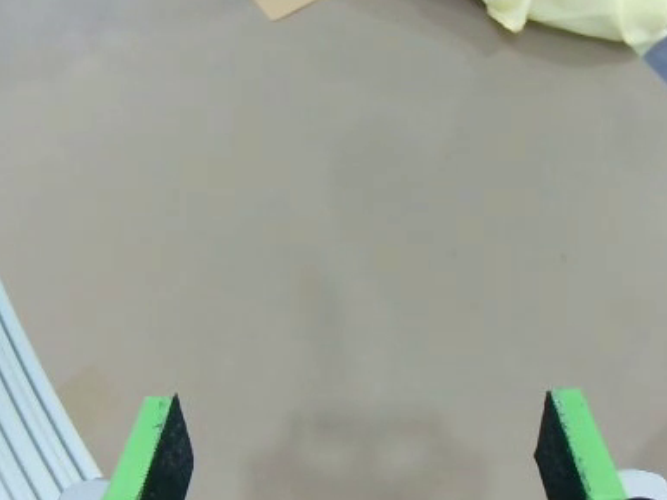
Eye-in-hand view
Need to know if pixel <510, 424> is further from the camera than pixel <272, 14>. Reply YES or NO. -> NO
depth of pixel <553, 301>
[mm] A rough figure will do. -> 464 mm
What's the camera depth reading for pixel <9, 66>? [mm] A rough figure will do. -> 559 mm
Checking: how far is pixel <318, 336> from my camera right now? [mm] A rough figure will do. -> 463 mm
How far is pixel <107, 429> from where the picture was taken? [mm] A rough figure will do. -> 447 mm
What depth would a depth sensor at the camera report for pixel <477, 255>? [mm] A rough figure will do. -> 478 mm
